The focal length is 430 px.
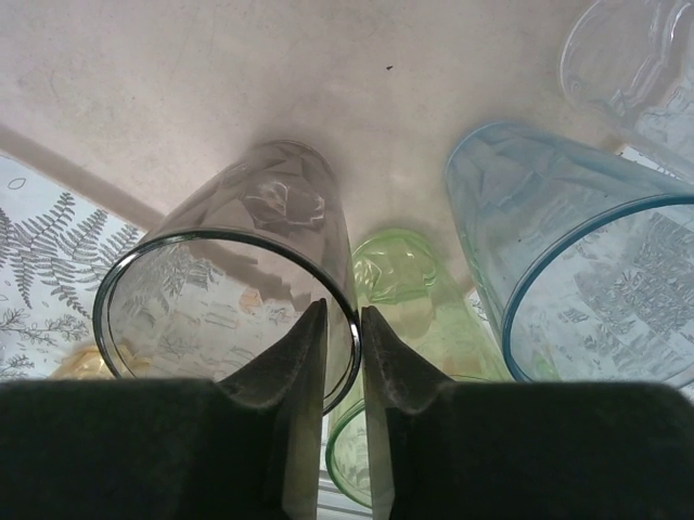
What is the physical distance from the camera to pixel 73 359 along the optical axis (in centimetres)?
31.9

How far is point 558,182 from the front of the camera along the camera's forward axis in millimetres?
141

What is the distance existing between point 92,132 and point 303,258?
18.2cm

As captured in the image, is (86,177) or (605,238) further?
(605,238)

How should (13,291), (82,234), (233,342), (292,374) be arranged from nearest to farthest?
1. (292,374)
2. (233,342)
3. (82,234)
4. (13,291)

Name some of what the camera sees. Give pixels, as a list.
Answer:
- blue glass [564, 249]
- grey glass [232, 265]

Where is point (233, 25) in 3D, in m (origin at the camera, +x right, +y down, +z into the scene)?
(-0.057, -0.116, 0.210)

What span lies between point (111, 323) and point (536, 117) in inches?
9.05

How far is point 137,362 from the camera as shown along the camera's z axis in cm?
14.6

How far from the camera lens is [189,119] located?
23.3 cm

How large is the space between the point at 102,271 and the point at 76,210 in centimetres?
4.4

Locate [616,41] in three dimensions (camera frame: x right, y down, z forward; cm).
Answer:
(13.8, -11.2, 21.8)

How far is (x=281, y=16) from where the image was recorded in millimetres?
209

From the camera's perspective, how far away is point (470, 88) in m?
0.228

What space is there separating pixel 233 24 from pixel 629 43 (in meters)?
0.203

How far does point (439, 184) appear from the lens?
0.837ft

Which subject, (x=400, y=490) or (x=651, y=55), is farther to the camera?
(x=651, y=55)

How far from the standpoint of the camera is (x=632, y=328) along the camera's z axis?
31.7 cm
